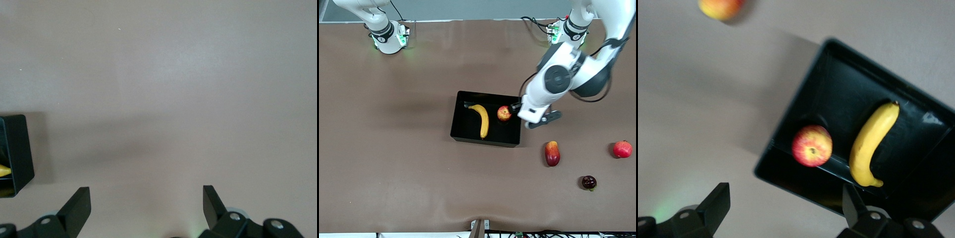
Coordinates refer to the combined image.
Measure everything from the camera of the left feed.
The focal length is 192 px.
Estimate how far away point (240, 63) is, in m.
0.595
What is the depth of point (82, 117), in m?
0.623
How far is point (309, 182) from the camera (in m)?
0.662
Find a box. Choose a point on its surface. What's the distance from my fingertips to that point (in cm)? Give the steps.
Where the fingertips would meet: pixel (147, 189), depth ≈ 16.4 cm
Box: pixel (17, 149), depth ≈ 56.7 cm
Forward = object depth − fingertip depth = 56.7 − 16.4 = 40.3 cm
Right of the fingertips ≈ -41.4 cm
Down from the fingertips ≈ 2.7 cm
Straight-line distance = √(forward² + right² + down²) = √(40.3² + (-41.4)² + 2.7²) = 57.8 cm
